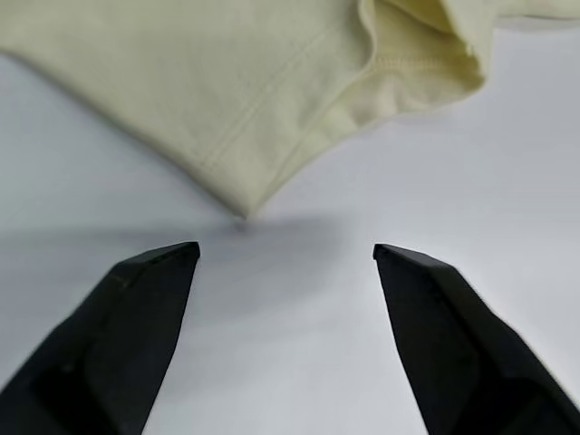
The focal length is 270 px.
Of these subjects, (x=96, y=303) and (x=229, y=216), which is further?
(x=229, y=216)

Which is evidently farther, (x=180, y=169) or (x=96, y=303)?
(x=180, y=169)

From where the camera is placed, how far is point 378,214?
0.117 meters

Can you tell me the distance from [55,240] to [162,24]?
8.5cm

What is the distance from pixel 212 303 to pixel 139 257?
35 millimetres

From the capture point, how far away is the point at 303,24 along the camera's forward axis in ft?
0.328

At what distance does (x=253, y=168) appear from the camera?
9.9 centimetres

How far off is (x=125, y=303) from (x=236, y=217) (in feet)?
0.176

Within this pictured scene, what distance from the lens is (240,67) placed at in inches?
3.87

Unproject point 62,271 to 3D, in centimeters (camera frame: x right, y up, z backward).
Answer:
(-8.0, -1.4, -9.7)

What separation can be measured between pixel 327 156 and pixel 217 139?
0.043 meters

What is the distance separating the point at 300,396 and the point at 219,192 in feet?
0.278

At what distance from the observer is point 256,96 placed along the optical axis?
0.099 meters

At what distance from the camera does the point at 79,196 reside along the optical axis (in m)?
0.098

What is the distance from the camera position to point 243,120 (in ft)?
0.324

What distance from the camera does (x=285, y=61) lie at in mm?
100

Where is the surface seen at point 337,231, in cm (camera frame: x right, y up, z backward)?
(2.0, 0.0, -11.3)

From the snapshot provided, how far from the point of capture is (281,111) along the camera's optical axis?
9.9cm

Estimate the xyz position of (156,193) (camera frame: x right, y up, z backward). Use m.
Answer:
(-0.049, 0.015, -0.102)

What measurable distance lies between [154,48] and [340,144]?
7.6 centimetres
